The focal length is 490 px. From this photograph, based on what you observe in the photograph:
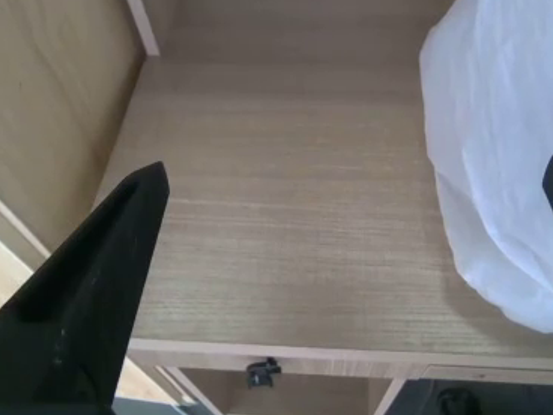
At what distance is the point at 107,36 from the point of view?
1.625ft

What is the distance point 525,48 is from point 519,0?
0.040m

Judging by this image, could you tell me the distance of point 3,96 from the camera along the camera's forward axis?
0.374 meters

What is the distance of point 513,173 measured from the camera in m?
0.338

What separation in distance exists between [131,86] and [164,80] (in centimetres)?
4.3

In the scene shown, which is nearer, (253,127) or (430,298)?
(430,298)

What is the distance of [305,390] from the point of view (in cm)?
90.9

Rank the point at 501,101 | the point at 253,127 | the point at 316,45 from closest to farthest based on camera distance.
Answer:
the point at 501,101 → the point at 253,127 → the point at 316,45

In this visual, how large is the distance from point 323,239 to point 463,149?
0.444 feet

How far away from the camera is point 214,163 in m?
0.472

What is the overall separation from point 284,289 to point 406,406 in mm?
719

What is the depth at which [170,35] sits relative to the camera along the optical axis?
0.576 metres

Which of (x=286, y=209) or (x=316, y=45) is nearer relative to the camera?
(x=286, y=209)

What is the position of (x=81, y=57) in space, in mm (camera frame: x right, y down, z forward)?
(-178, -137, 462)

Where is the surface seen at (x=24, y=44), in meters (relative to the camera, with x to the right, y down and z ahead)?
(-0.192, -0.125, 0.387)

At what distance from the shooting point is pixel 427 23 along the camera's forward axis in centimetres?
57.1

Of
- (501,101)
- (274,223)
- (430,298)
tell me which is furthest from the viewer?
(274,223)

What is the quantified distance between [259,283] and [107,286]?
0.313 m

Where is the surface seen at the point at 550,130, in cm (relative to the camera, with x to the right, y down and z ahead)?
(17.9, -5.0, 31.2)

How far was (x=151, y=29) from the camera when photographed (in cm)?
52.8

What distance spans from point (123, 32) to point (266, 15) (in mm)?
168

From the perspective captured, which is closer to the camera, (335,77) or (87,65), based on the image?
(87,65)

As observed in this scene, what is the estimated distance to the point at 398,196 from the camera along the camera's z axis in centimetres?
44.2
